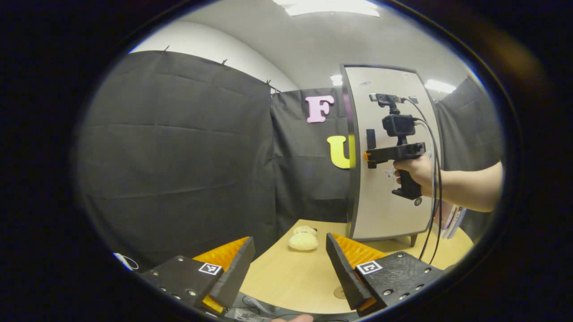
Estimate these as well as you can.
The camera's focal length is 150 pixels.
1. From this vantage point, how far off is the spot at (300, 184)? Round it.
Approximately 1.27 m.
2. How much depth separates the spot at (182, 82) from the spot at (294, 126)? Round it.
Around 0.85 m, I think.
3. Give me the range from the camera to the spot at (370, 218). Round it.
Approximately 0.48 m.
